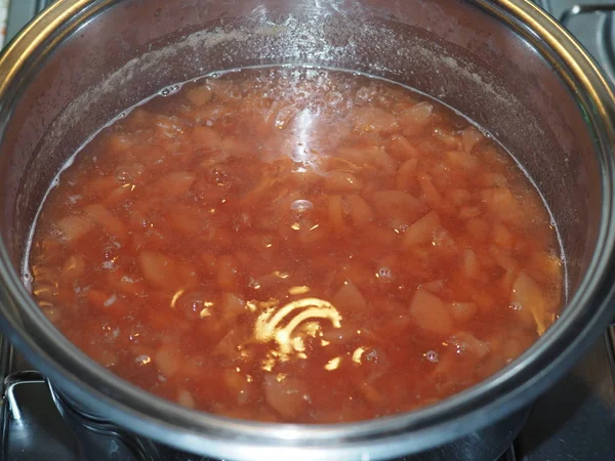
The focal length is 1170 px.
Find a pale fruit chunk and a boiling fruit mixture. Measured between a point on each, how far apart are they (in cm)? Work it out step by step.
Pale fruit chunk: pixel (531, 302), depth ≈ 48.4 cm
Boiling fruit mixture: pixel (295, 248), depth ≈ 49.1 cm
Difference across the image ≈ 10.0 cm
Depth difference = 49.1 − 48.4 = 0.7 cm
Distance = √(difference across the image² + depth difference²) = √(10.0² + 0.7²) = 10.0 cm
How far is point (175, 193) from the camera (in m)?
0.513
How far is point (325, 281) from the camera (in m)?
0.480
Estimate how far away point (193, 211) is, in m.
0.505
